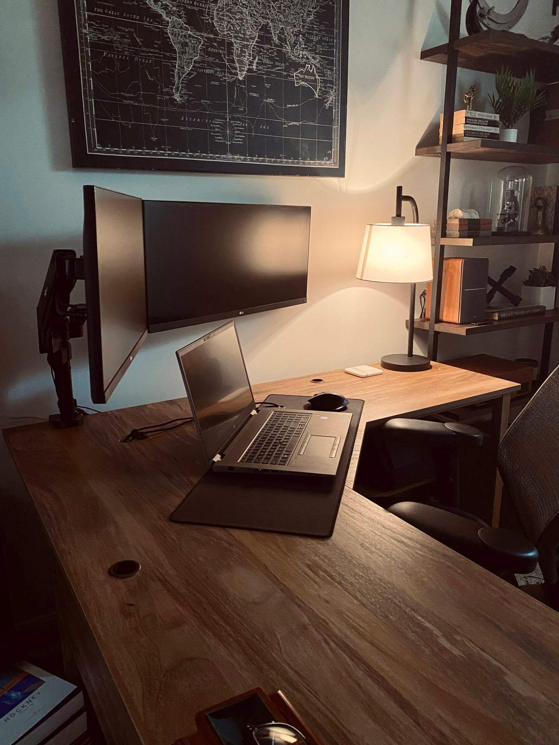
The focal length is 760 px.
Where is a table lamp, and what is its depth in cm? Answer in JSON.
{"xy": [398, 266], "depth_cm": 225.2}
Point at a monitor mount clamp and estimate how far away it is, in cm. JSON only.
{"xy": [62, 330], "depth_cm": 168.0}
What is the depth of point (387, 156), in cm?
253.0
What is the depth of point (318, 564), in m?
1.277
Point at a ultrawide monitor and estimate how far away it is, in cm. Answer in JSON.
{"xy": [113, 286], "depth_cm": 142.6}
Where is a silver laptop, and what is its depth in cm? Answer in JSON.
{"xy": [251, 424], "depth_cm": 179.6}
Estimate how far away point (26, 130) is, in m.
1.860
